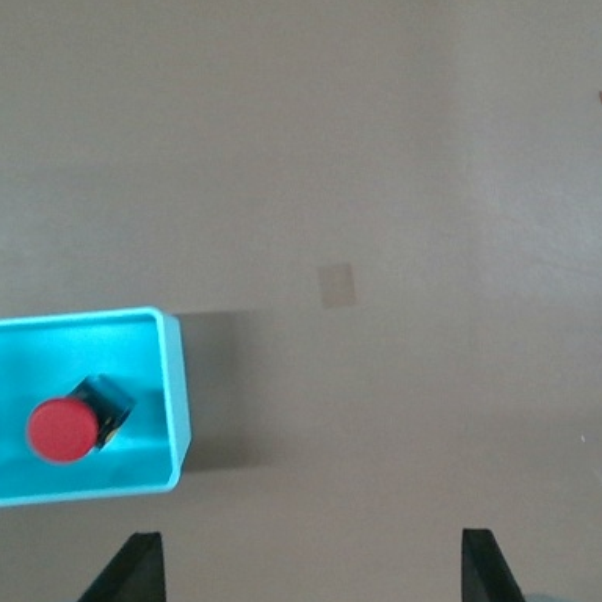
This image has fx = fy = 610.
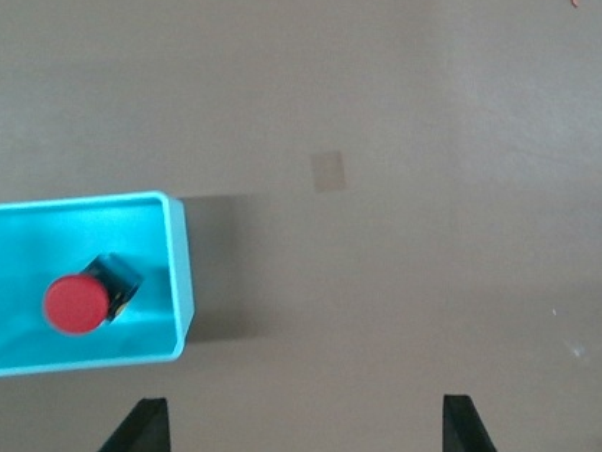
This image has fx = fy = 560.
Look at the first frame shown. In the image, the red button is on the left.
